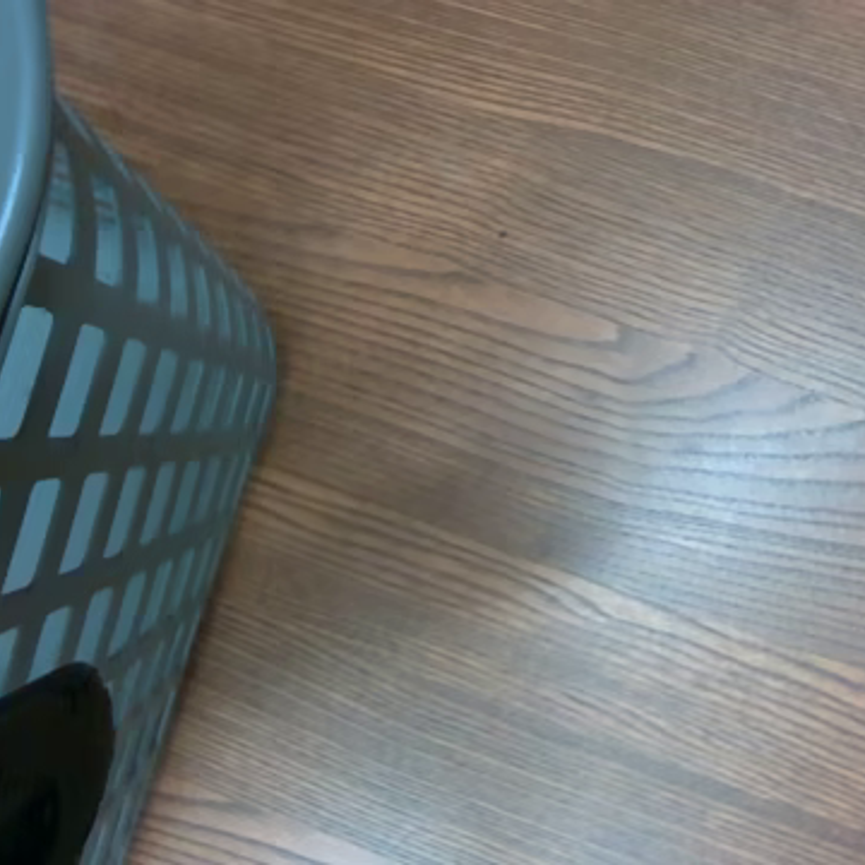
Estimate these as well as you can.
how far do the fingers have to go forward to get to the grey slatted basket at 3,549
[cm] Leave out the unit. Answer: 6.3
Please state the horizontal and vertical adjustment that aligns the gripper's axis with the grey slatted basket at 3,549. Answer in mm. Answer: left 105 and down 20
